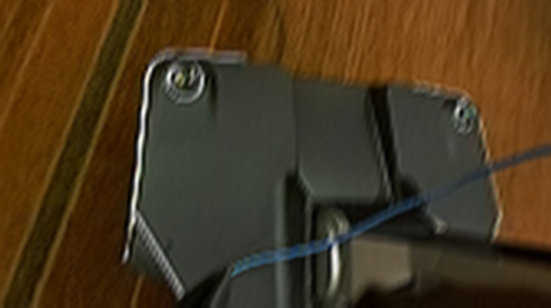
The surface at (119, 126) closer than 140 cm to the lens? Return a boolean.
true

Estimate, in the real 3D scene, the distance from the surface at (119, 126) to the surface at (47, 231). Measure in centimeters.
25.4 cm

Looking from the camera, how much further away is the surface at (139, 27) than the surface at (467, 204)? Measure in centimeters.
13.1 cm

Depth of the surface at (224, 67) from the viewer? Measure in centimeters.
46.0 cm

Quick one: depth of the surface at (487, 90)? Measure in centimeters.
103.8 cm

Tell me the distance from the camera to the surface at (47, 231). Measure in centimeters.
60.4 cm

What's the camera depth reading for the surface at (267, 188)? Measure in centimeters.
42.8 cm

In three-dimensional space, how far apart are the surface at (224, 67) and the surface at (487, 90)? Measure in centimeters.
100.5 cm

